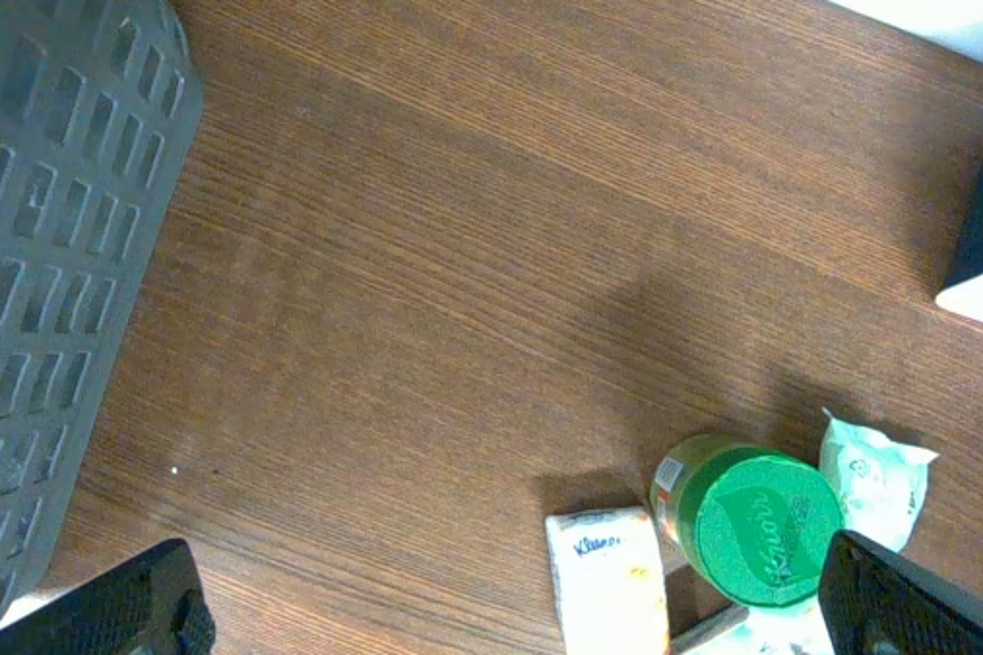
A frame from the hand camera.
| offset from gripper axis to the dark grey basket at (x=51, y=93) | left: 0.17 m, up: 0.06 m |
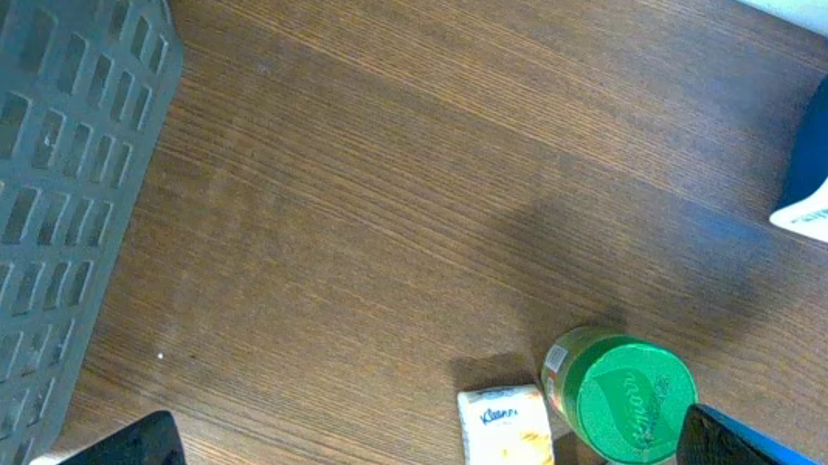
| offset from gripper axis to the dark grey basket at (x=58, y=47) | left: 0.16 m, up: 0.06 m |
